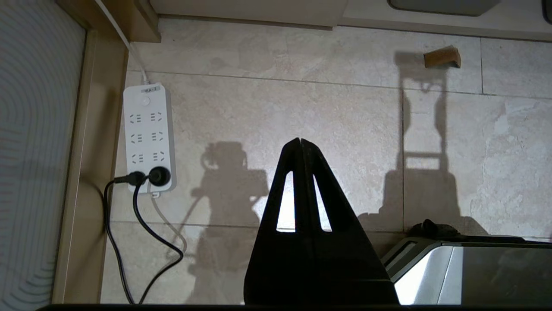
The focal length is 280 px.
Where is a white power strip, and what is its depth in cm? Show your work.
Position in the image: (146, 98)
Opposite edges: (145, 85), (152, 192)
Span in the image = √((152 - 145)² + (192 - 85)²) = 107 px
Real span ≈ 22.6 cm
Depth = focal length · real span / span in the image = 280 · 22.6 / 107 = 59.1 cm
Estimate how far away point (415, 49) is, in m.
0.667
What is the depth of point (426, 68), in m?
0.664
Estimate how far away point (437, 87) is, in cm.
66.0
